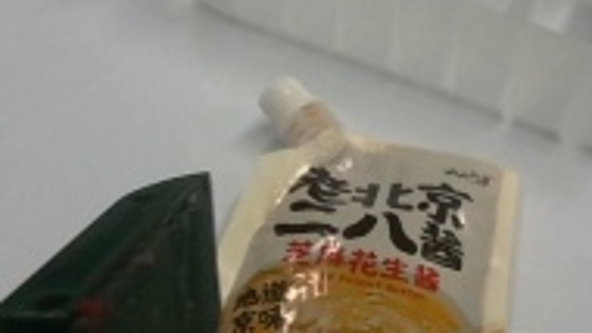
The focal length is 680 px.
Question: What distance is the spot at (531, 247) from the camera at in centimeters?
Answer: 22.6

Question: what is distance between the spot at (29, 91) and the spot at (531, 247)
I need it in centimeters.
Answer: 19.9

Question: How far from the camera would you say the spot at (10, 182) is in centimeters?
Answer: 24.6

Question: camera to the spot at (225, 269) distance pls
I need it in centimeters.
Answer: 21.0

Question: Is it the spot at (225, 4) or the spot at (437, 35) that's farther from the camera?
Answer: spot at (225, 4)

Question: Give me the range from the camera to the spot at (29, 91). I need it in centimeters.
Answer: 28.2

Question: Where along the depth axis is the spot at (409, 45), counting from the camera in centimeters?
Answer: 27.0

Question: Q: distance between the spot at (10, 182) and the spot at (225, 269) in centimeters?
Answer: 8.6

